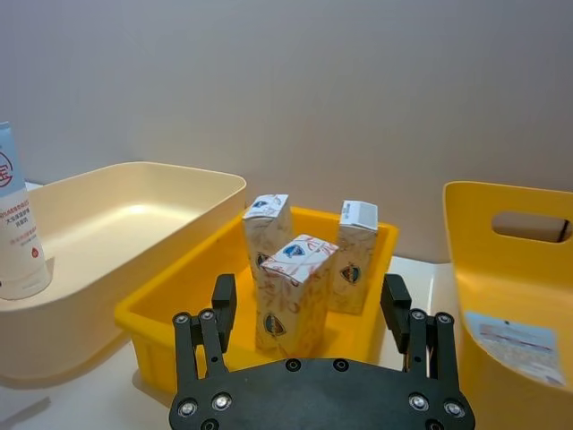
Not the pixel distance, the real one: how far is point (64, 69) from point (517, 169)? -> approximately 684mm
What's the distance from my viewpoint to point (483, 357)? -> approximately 163mm
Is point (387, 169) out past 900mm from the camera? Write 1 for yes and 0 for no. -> 0
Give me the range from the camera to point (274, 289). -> approximately 250mm
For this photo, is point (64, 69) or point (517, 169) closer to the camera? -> point (517, 169)
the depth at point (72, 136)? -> approximately 636mm
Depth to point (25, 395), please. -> approximately 267mm
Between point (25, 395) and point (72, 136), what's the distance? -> approximately 503mm
